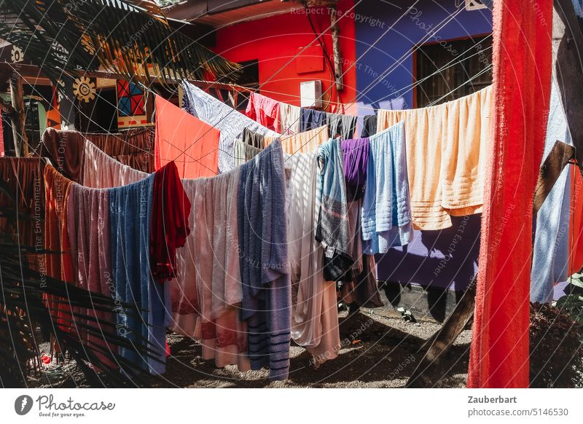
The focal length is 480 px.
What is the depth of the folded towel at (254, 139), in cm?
336.3
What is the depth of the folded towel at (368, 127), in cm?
319.7
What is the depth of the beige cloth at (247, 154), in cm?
318.0
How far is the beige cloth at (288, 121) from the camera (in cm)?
373.2
